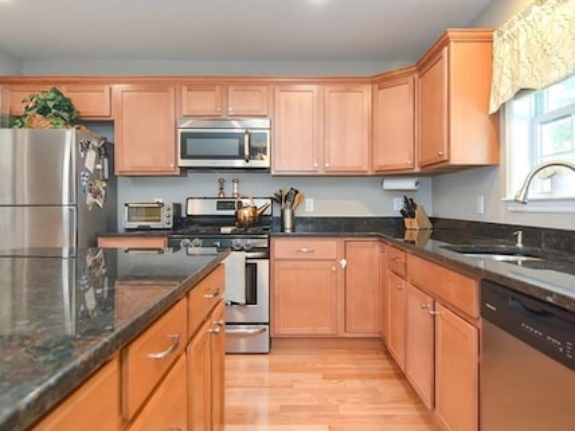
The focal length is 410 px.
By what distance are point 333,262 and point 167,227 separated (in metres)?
1.42

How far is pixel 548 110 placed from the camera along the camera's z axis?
7.06 ft

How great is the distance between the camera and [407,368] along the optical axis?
235 centimetres

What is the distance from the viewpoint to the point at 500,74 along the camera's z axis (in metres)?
2.27

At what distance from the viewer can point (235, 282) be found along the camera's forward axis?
308cm

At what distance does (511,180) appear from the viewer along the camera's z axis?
2360 millimetres

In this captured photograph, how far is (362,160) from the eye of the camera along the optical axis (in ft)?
11.3

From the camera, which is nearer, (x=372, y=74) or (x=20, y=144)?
(x=20, y=144)

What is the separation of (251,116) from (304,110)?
45cm

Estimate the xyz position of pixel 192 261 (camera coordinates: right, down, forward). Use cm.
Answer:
(-32, 16, 140)

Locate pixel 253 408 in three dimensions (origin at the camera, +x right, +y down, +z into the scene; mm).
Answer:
(-189, 1069, 2280)

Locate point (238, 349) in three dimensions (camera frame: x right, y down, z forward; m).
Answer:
(-0.37, 1.02, 3.12)

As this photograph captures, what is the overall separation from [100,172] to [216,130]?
100cm

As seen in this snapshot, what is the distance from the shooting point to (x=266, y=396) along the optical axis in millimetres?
2426

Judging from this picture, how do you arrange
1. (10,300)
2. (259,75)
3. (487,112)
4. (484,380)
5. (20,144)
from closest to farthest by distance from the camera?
(10,300), (484,380), (487,112), (20,144), (259,75)

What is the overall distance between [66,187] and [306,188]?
6.45 ft

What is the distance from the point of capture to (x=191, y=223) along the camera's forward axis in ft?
12.1

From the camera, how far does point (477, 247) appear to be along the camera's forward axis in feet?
6.76

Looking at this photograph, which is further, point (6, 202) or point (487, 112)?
point (6, 202)

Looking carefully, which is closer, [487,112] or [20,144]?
[487,112]

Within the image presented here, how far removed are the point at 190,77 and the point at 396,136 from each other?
70.3 inches

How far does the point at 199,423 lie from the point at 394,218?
111 inches

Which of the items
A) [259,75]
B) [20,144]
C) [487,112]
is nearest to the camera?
[487,112]
